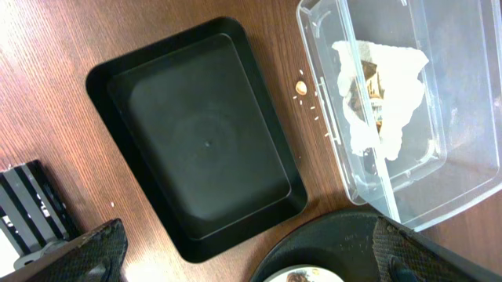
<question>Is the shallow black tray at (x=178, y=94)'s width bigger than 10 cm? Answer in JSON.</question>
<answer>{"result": true}</answer>
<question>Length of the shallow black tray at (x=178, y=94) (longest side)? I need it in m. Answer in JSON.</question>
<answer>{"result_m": 0.28}</answer>
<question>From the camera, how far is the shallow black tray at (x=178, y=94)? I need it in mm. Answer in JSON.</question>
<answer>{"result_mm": 328}</answer>
